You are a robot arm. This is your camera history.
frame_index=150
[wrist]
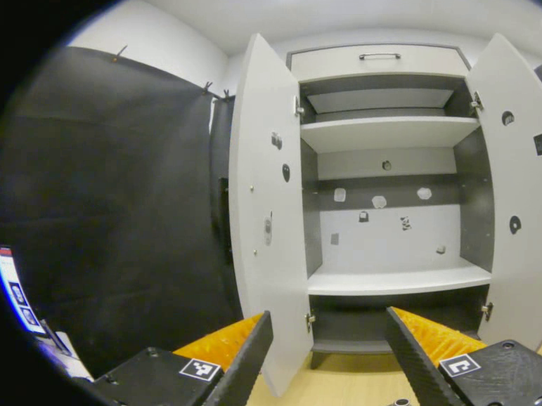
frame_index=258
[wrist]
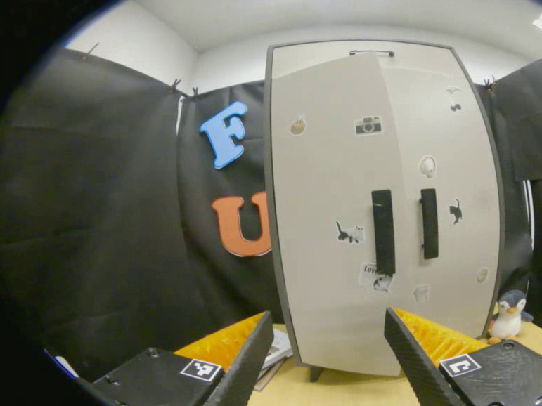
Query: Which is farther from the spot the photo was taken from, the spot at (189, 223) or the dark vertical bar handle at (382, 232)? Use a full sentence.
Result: Out of the spot at (189, 223) and the dark vertical bar handle at (382, 232), the one further from the camera is the spot at (189, 223).
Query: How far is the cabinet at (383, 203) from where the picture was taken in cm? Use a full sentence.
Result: The cabinet at (383, 203) sits 30.7 centimeters from the camera.
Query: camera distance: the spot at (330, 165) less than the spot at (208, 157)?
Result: yes
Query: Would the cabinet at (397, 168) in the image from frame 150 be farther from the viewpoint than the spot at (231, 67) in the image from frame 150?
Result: no
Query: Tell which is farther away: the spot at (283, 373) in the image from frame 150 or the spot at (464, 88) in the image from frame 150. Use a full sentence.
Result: When the spot at (283, 373) in the image from frame 150 and the spot at (464, 88) in the image from frame 150 are compared by camera distance, the farther is the spot at (464, 88) in the image from frame 150.
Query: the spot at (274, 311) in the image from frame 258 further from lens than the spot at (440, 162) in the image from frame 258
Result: yes
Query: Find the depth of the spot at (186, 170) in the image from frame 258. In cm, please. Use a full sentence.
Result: From where the picture was taken, the spot at (186, 170) in the image from frame 258 is about 101.4 centimeters away.
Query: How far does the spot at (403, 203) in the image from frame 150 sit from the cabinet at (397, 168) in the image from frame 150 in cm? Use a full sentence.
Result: Taking depth into account, the cabinet at (397, 168) in the image from frame 150 and the spot at (403, 203) in the image from frame 150 are 12.9 centimeters apart.
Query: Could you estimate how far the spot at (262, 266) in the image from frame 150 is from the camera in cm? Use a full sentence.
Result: From the lens, the spot at (262, 266) in the image from frame 150 is about 30.3 centimeters away.
